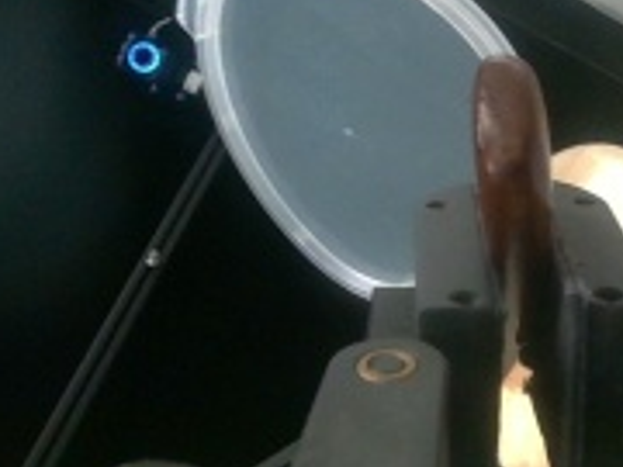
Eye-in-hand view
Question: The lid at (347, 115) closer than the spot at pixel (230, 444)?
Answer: yes

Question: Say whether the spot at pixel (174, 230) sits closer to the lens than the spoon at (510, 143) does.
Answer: no

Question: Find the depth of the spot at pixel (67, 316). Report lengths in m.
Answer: 1.273 m

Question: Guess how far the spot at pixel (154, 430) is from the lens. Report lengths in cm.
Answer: 125.0 cm

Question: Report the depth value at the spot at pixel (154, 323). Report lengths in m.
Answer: 1.308 m

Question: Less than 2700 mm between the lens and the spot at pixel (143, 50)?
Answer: yes

